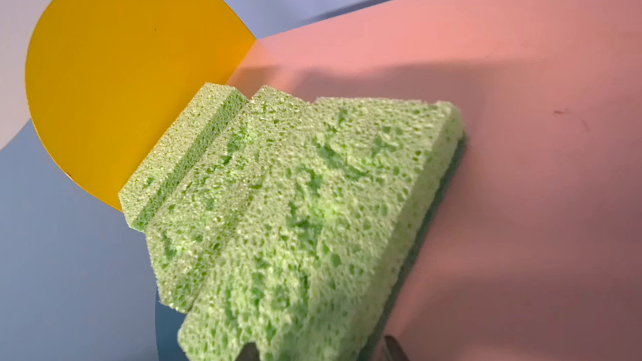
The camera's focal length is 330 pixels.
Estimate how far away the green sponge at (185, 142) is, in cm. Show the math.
Actual span ≈ 11.5 cm
Opposite edges: (125, 217), (230, 87)
Span in pixels = √((230 − 125)² + (217 − 87)²) = 167 px
Distance from the camera = focal length × actual span ÷ span in pixels = 330 × 11.5 ÷ 167 = 22.7 cm
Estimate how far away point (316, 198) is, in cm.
12.8
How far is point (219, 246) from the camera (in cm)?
16.0
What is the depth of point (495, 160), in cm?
11.5
